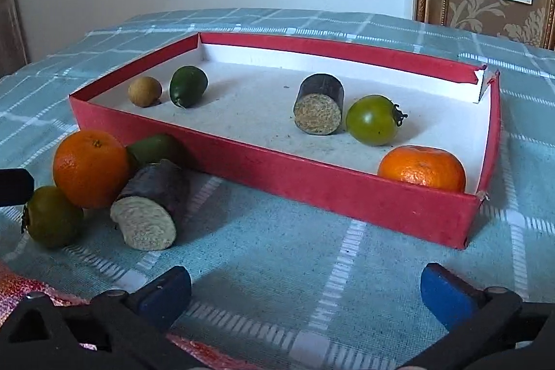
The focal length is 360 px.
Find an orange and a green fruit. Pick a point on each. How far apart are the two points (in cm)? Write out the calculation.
Orange: at (90, 170), depth: about 15.7 cm
Green fruit: at (373, 119), depth: about 22.7 cm
Difference in the image plane: about 15.3 cm
Depth difference = 22.7 - 15.7 = 7.0 cm
Distance = sqrt(difference in the image plane^2 + depth difference^2) = sqrt(15.3^2 + 7.0^2) = 16.8 cm
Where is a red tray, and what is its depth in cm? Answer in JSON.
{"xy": [289, 168], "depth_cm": 18.0}
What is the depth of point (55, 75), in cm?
41.6
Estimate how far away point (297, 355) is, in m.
0.13
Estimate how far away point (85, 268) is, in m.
0.16
